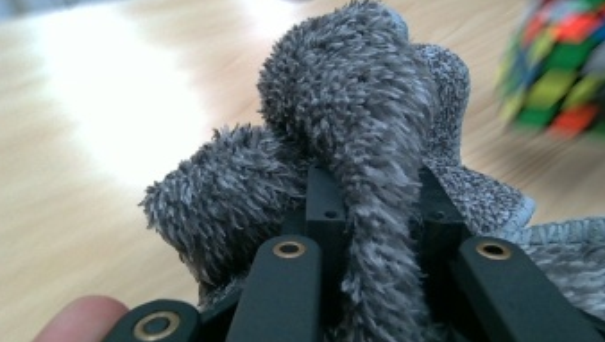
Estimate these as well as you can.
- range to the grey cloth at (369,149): 0.090 m.
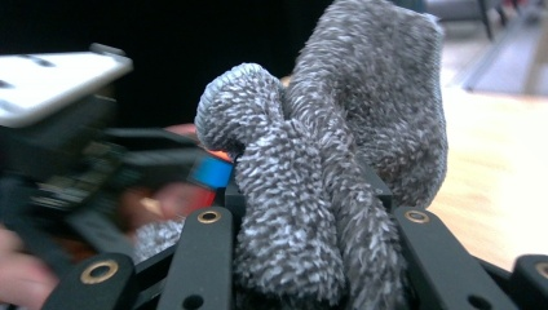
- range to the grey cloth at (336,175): 0.080 m.
